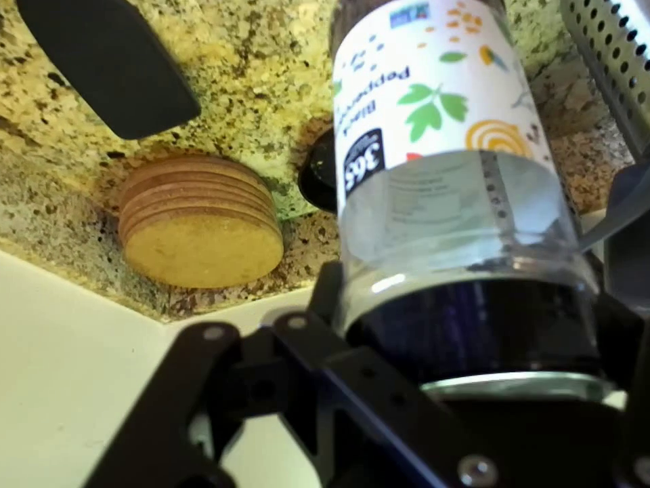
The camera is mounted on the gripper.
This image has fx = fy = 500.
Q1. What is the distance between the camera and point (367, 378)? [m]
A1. 0.092 m

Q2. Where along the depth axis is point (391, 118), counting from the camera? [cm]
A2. 14.4 cm

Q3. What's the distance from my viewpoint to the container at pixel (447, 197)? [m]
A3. 0.126 m

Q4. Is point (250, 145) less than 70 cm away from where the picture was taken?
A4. yes

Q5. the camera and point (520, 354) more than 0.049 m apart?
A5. yes

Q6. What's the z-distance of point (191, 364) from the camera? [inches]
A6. 4.1 in

